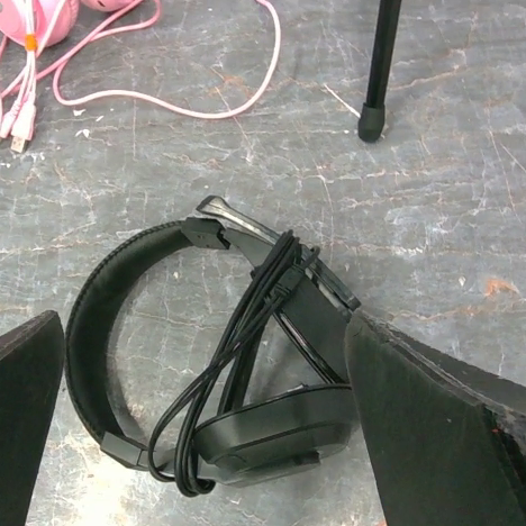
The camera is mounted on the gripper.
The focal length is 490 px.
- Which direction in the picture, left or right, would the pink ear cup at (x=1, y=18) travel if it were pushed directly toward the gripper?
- Right.
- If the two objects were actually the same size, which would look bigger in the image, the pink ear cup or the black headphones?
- The black headphones.
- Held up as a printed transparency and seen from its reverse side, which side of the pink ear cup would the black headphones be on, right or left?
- Left.
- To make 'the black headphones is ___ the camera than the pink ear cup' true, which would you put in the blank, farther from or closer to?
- Closer to.
